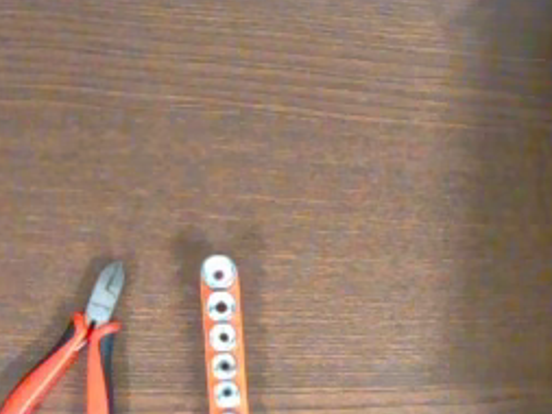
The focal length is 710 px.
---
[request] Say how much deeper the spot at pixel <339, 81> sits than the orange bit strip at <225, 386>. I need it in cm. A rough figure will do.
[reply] 6 cm.
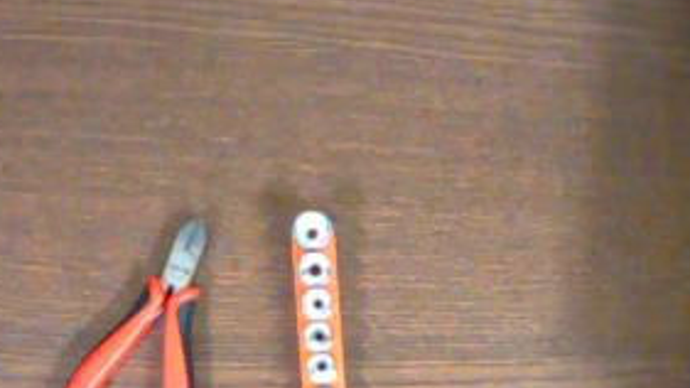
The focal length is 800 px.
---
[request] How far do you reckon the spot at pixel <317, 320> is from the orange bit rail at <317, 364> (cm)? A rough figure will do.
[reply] 2 cm.
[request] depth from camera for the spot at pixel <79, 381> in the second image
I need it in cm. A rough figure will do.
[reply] 33 cm.
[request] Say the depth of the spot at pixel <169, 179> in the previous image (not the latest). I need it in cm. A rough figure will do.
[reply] 36 cm.
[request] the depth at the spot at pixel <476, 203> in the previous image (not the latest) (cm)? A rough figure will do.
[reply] 36 cm.
